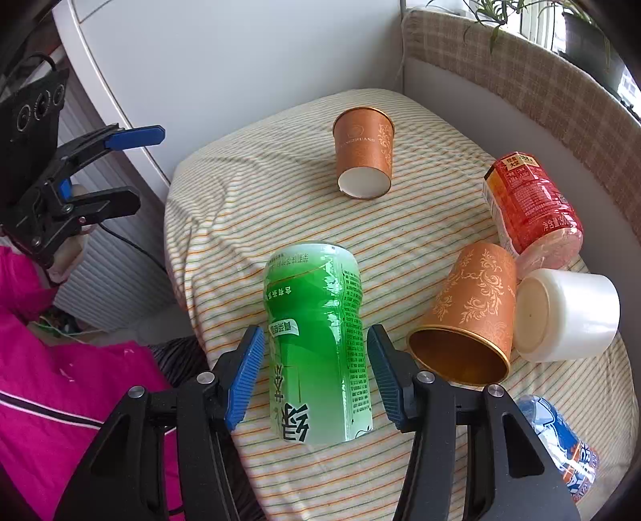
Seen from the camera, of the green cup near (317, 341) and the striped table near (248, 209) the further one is the striped table.
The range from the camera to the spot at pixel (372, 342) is 10.7 cm.
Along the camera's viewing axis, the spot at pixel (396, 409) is 6.9 cm out.
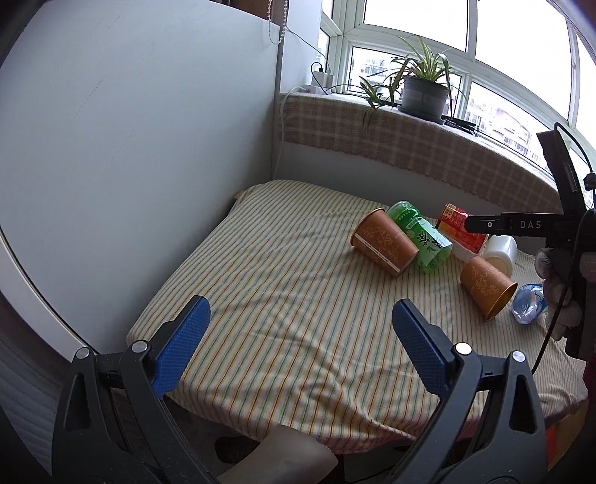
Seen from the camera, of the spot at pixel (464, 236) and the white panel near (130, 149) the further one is the spot at pixel (464, 236).
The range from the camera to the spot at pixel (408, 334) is 8.8 cm.
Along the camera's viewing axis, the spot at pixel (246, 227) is 36.5 cm out.
